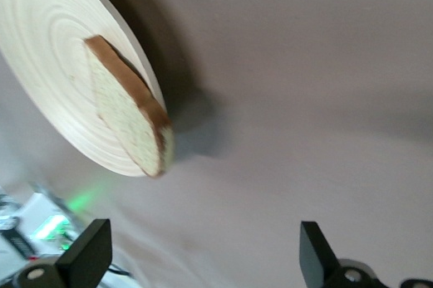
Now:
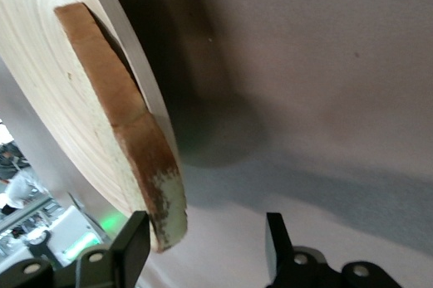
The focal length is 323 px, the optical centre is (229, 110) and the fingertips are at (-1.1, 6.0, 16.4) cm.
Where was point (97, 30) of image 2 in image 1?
[114, 53]
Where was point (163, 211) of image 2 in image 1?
[165, 147]
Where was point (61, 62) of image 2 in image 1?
[66, 68]
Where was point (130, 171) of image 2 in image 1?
[148, 128]
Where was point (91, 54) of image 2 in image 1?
[115, 67]
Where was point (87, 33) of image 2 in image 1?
[109, 55]
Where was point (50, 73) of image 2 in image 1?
[53, 76]
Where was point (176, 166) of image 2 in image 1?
[169, 124]
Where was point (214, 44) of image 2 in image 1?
[184, 62]
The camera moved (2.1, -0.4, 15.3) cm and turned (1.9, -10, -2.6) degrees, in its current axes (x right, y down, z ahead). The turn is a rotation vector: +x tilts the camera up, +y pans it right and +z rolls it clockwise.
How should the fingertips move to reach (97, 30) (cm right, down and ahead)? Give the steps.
In image 1: (114, 53)
Lens distortion: small
Without the rotation = (114, 53) rotated by (-1.9, 10, 2.6) degrees = (177, 63)
Parallax in x = 177 - 97 = 80 px
Pixels from centre = 177 - 229 = -52 px
Depth = (focal length * move right - pixels from centre * move ahead) / parallax = (323 * 2.1 - (-52) * 15.3) / 80 = (678.3 - (-795.6)) / 80 = 1473.9 / 80 = 18.4 cm
Right of the camera = (x - centre x) * depth / focal length = (97 - 229) * 18.4 / 323 = -7.5 cm
Down from the camera = (y - centre y) * depth / focal length = (30 - 110) * 18.4 / 323 = -4.6 cm
Offset = (right, down, depth) - fingertips = (-7.5, -4.6, 18.4) - (-1.1, 6.0, 16.4) = (-6.4, -10.6, 2.0) cm
Between the fingers? no
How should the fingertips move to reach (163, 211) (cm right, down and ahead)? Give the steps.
In image 1: (165, 147)
Lens distortion: small
Without the rotation = (165, 147) rotated by (-1.9, 10, 2.6) degrees = (220, 155)
Parallax in x = 220 - 163 = 57 px
Pixels from centre = 220 - 229 = -9 px
Depth = (focal length * move right - pixels from centre * move ahead) / parallax = (323 * 2.1 - (-9) * 15.3) / 57 = (678.3 - (-137.7)) / 57 = 816 / 57 = 14.3 cm
Right of the camera = (x - centre x) * depth / focal length = (163 - 229) * 14.3 / 323 = -2.9 cm
Down from the camera = (y - centre y) * depth / focal length = (211 - 110) * 14.3 / 323 = 4.5 cm
Offset = (right, down, depth) - fingertips = (-2.9, 4.5, 14.3) - (-1.1, 6.0, 16.4) = (-1.8, -1.5, -2.1) cm
Between the fingers? maybe
